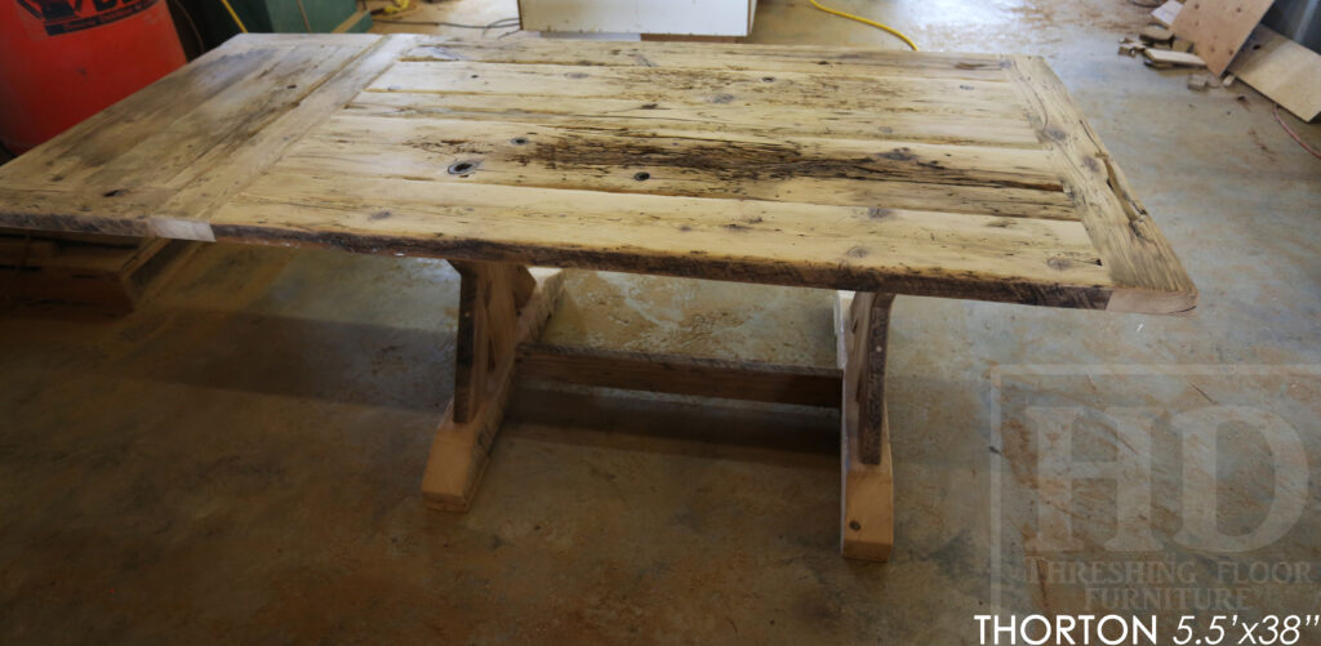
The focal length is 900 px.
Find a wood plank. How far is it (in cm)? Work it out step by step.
Pixel: (674, 234)
Edge pixels: (225, 208), (1103, 274)
Span in pixels = sqrt((1103 - 225)**2 + (274 - 208)**2) = 880 px
True span ~ 124.0 cm
Depth = focal length * true span / span in pixels = 900 * 124.0 / 880 = 126.8 cm
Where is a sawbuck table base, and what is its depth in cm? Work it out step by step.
Pixel: (516, 348)
Edge pixels: (457, 361), (885, 420)
Span in pixels = sqrt((885 - 457)**2 + (420 - 361)**2) = 432 px
True span ~ 88.4 cm
Depth = focal length * true span / span in pixels = 900 * 88.4 / 432 = 184.2 cm
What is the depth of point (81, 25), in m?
2.248
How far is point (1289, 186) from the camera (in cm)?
274.6
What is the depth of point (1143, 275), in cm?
117.6
